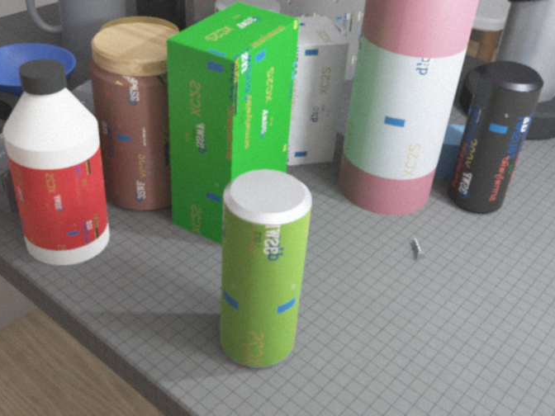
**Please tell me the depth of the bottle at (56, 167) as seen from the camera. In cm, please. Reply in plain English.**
48 cm, roughly.

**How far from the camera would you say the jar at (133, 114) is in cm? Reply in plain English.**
That's 53 cm.

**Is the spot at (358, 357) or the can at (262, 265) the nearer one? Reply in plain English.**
Pretty sure it's the can at (262, 265).

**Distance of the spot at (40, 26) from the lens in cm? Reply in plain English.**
Roughly 81 cm.

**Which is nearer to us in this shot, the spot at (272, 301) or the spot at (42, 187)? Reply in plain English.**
The spot at (272, 301), by the look of it.

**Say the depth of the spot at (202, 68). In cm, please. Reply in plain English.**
It's about 48 cm away.

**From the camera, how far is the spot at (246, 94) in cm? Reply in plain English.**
Around 49 cm.

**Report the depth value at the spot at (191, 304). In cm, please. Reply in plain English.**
Roughly 51 cm from the viewpoint.

